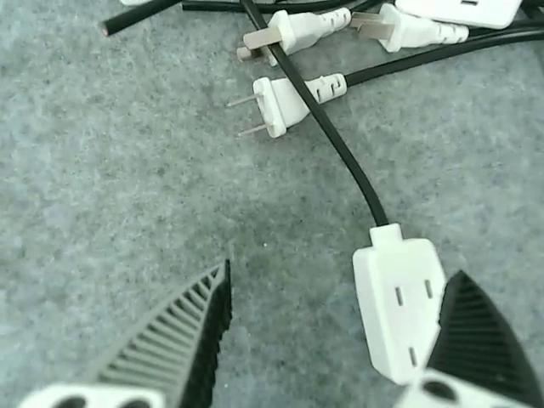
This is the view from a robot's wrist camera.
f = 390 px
How far away from the viewer does the outlet socket @ (397, 310) sit? Roughly is fine.
=> Approximately 14 centimeters.
How far away from the viewer does the spot at pixel (417, 289) sit? Roughly is fine.
=> Approximately 14 centimeters.
How far away from the viewer does the spot at pixel (346, 249) sit? Roughly is fine.
=> Approximately 16 centimeters.
How far away from the viewer does the spot at pixel (53, 150) sit? Roughly is fine.
=> Approximately 15 centimeters.
How far away from the viewer does the spot at pixel (50, 240) sit? Roughly is fine.
=> Approximately 14 centimeters.
